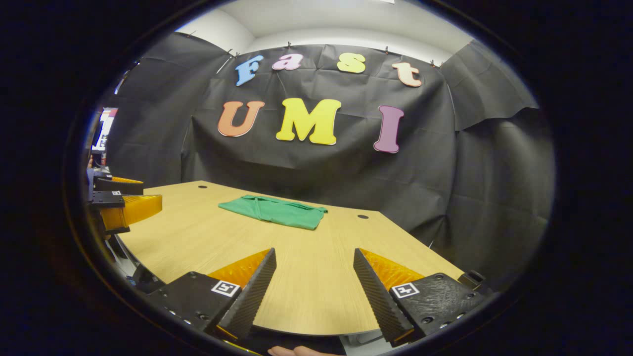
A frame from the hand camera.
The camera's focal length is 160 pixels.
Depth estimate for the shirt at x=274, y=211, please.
Somewhere near 57.7 cm.
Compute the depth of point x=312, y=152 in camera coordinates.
83.4 cm, roughly.
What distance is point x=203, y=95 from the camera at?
79.2 cm.
